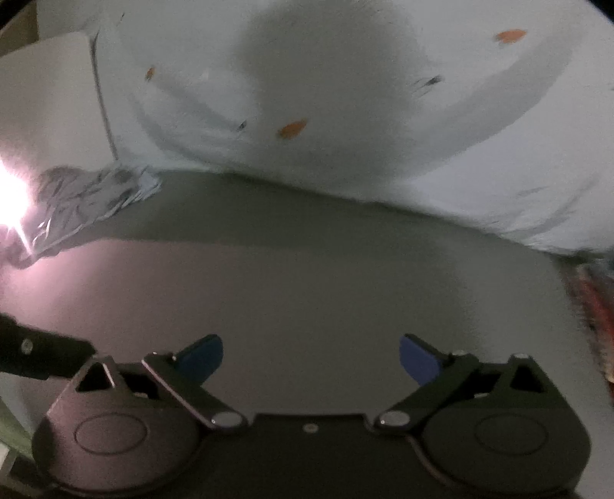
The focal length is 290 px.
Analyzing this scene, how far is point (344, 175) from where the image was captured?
0.595 metres

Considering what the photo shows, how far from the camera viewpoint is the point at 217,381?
264mm

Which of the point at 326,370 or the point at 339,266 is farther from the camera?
the point at 339,266

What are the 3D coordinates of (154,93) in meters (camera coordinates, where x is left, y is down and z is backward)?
(0.429, -0.471, -0.578)

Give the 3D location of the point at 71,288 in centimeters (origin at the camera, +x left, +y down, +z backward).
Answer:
(42.0, 3.8, -36.3)

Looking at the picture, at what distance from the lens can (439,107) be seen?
0.418 metres

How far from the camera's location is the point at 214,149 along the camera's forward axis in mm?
655

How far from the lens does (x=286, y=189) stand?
61.5 centimetres

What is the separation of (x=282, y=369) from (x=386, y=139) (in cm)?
45.0

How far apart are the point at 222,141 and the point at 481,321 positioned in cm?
66.0

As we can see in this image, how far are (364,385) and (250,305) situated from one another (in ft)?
0.554

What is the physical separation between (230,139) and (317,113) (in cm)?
23.3

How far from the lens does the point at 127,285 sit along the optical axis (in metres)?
0.373

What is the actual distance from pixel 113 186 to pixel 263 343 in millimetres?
607

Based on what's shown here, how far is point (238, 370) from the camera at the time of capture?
0.277m

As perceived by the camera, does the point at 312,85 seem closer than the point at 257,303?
No

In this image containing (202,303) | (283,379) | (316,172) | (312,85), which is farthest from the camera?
(316,172)

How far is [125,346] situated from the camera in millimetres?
288

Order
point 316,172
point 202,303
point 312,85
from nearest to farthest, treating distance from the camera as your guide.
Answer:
point 202,303 < point 312,85 < point 316,172

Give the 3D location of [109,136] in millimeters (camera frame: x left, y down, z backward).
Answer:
(676, -432, -691)

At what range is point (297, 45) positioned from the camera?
0.423m

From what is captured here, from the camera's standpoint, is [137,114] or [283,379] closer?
[283,379]

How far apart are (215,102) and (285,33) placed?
0.767 feet
